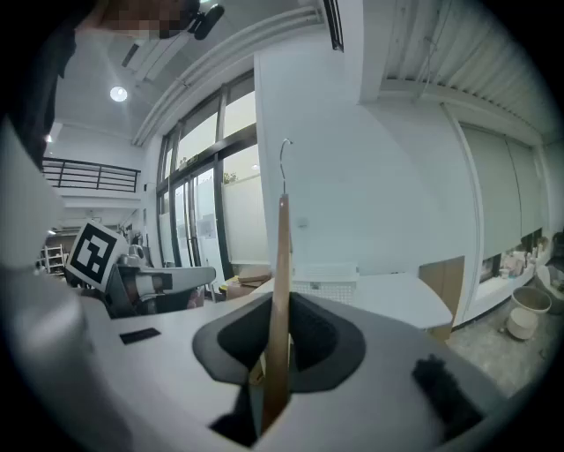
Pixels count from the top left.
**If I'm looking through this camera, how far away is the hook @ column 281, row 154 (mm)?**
1312 millimeters

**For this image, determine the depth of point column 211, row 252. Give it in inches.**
82.9 inches

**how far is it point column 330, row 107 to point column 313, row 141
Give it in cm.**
50.0 centimeters

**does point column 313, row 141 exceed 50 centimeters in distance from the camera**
yep

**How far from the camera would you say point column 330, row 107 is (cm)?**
111.1 centimeters

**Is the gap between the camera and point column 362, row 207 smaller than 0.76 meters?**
nope

